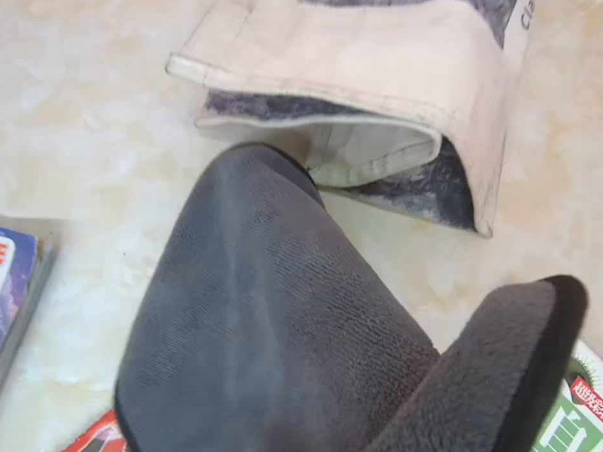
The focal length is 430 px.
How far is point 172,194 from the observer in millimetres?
333

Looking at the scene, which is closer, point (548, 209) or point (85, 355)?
point (85, 355)

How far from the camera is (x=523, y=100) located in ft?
1.305

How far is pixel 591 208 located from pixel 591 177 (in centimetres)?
2.8

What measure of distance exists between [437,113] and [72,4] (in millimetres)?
306

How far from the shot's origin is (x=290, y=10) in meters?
0.312

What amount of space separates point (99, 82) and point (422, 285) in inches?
11.47

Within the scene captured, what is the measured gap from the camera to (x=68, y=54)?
359mm

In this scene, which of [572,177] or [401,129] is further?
[572,177]

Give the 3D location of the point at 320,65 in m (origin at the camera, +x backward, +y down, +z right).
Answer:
(-0.264, -0.087, 0.013)

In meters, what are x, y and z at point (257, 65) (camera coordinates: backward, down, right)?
(-0.275, -0.090, -0.025)

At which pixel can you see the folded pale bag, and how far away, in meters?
[376,61], 0.259 meters

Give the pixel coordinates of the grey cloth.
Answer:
(276, 361)

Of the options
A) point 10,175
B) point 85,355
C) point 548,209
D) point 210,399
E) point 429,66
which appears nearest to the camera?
point 210,399

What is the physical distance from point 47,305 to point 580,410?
381 millimetres

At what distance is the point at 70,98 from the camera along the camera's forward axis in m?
0.348

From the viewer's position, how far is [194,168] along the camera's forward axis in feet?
1.122

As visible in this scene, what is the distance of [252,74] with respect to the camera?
0.884 feet

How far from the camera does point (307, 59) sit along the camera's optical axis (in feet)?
0.884
